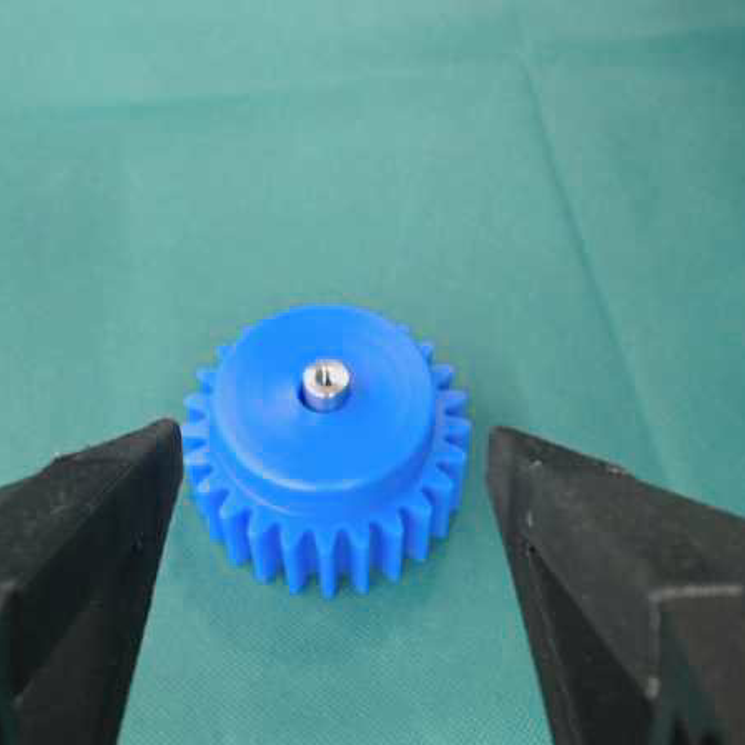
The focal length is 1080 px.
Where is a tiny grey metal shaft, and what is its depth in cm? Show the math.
Pixel: (325, 384)
Opposite edges: (301, 385), (351, 385)
Apparent size = 351 - 301 = 50 px
True size: about 1.3 cm
Distance = focal length * true size / apparent size = 1080 * 1.3 / 50 = 28.1 cm
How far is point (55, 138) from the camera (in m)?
0.397
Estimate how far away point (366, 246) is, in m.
0.368
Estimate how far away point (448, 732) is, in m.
0.278
